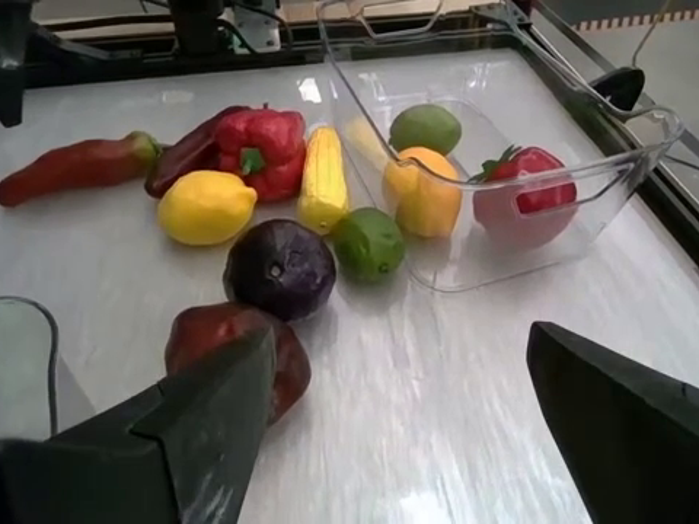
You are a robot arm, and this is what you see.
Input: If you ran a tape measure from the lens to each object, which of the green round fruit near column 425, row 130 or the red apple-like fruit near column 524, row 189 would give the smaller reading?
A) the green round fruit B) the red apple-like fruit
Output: B) the red apple-like fruit
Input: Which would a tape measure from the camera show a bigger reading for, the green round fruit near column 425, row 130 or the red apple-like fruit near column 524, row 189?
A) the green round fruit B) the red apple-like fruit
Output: A) the green round fruit
